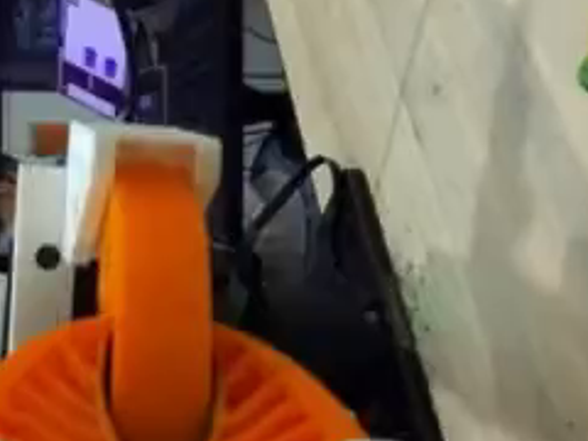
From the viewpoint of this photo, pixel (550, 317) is 34.5 cm away.
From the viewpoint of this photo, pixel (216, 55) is 83.2 cm away.
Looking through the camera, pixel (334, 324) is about 44.7 cm away.
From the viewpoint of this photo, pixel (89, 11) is 168.8 cm away.
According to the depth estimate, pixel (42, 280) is 25.5 cm from the camera.
